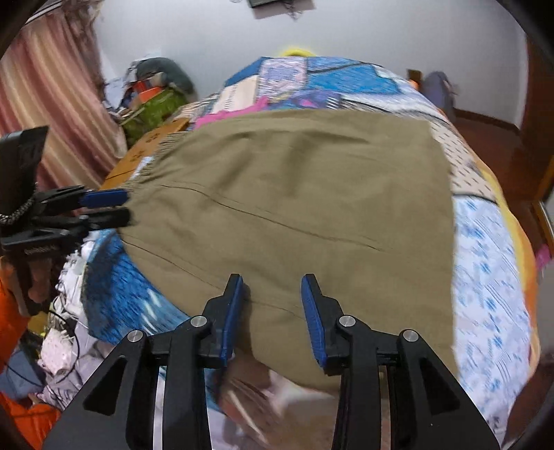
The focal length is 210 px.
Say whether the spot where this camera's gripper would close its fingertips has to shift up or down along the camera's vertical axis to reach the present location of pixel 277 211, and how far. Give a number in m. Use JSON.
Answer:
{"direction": "up", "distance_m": 0.049}

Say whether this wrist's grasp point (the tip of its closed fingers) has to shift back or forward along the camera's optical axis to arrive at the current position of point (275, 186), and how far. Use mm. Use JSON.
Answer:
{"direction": "forward", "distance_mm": 40}

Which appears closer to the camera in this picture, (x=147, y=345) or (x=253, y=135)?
(x=147, y=345)

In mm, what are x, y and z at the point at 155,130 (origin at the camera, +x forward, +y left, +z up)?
(887, 585, 501)

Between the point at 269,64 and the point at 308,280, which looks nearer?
the point at 308,280

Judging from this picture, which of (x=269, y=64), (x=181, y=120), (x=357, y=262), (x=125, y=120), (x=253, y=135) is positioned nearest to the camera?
(x=357, y=262)

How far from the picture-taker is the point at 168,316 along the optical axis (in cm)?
12.1

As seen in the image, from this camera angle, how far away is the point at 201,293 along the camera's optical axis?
126 millimetres

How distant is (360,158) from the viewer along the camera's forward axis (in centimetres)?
19.3

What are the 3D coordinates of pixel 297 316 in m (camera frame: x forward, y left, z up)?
(0.116, -0.016, -0.050)

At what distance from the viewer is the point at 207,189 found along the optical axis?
174mm

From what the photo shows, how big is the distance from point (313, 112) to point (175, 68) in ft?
5.669

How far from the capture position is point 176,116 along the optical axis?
1013mm

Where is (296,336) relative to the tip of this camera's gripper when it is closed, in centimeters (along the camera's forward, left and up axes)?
(-2.1, -1.4, -2.4)

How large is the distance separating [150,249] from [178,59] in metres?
1.904

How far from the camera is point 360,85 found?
0.407 m

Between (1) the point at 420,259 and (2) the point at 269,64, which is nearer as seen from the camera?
(1) the point at 420,259

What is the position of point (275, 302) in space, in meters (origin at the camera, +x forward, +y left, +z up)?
(0.122, -0.003, -0.044)

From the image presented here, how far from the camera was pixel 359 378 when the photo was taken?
4.9 cm

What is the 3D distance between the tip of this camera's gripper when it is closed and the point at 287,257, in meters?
0.022

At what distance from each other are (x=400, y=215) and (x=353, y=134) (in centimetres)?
12.6

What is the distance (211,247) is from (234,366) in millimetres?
80

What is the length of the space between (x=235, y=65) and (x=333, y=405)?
183.8 cm

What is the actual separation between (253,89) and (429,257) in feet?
2.367

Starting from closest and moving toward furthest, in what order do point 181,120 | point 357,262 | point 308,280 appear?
point 308,280, point 357,262, point 181,120

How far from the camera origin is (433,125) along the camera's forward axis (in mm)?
251

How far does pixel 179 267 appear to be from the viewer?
14.1 centimetres
